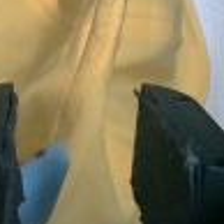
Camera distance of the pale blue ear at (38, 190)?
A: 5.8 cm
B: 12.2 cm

B

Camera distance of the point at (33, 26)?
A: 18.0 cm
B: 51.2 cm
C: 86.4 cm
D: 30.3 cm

A

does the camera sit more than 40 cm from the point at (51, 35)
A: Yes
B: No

B

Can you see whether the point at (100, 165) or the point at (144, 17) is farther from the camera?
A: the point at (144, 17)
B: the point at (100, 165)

A

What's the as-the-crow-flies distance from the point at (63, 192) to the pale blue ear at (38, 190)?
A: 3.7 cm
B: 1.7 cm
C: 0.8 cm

A

